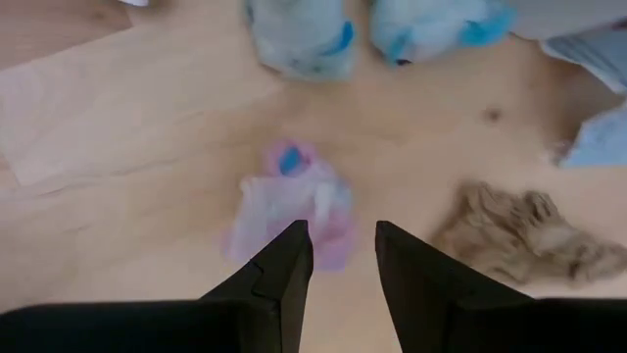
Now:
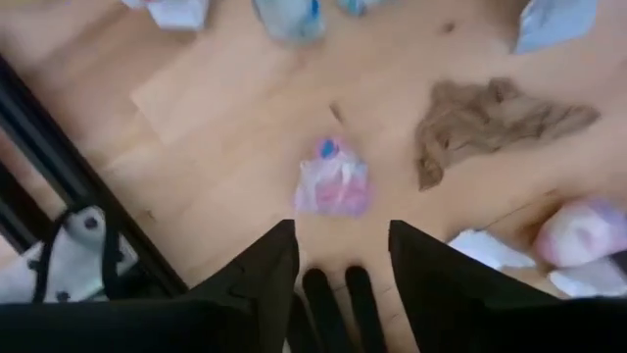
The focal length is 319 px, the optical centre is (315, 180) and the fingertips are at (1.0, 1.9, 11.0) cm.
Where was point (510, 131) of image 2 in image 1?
[541, 263]
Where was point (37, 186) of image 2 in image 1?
out of view
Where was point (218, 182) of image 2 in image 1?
[111, 268]
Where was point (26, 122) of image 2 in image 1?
out of view
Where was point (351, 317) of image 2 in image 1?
out of view
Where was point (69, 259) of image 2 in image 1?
out of view
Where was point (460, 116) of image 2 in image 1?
[491, 231]
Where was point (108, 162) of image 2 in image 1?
out of view
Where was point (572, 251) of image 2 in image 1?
out of view
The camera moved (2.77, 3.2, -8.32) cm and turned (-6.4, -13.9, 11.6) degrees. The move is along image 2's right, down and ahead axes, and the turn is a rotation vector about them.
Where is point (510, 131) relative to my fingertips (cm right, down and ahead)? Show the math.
In image 1: (541, 263)
Lens distortion: small
With the camera's turn undone = (541, 263) rotated by (6.4, 13.9, -11.6) degrees = (691, 175)
Parallax in x = 691 − 510 = 181 px
Pixels from centre = 691 − 315 = 376 px
Depth = (focal length × move right − pixels from centre × move ahead) ÷ parallax = (319 × 2.77 − 376 × (-8.32)) ÷ 181 = (883.63 − (-3128.32)) ÷ 181 = 4011.95 ÷ 181 = 22.2 cm
Right of the camera = (x − centre x) × depth ÷ focal length = (510 − 315) × 22.2 ÷ 319 = 13.6 cm
Down from the camera = (y − centre y) × depth ÷ focal length = (131 − 180) × 22.2 ÷ 319 = -3.4 cm
Offset = (right, down, depth) − fingertips = (13.6, -3.4, 22.2) − (1.0, 1.9, 11.0) = (12.6, -5.3, 11.2) cm
Between the fingers? no
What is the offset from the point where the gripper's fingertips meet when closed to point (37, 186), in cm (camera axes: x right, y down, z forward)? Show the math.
In image 1: out of view, so can't triangulate
Depth by eye ≈ 24.3 cm
Right of the camera ≈ -21.5 cm
Down from the camera ≈ 0.5 cm
Offset = (right, down, depth) − fingertips = (-21.5, 0.5, 24.3) − (1.0, 1.9, 11.0) = (-22.5, -1.4, 13.3) cm
Between the fingers? no
